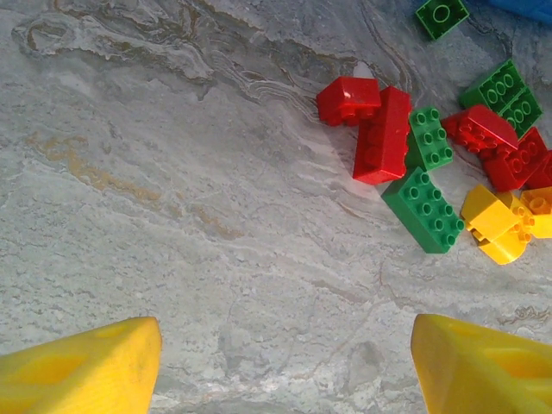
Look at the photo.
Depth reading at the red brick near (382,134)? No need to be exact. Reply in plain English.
The depth is 0.23 metres.
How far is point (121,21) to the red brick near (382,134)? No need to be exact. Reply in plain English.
It's about 0.18 metres.
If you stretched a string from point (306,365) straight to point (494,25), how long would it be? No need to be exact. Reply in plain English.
I'd say 0.38 metres.
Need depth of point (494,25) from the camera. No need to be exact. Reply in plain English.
The camera is 0.35 metres from point (494,25).
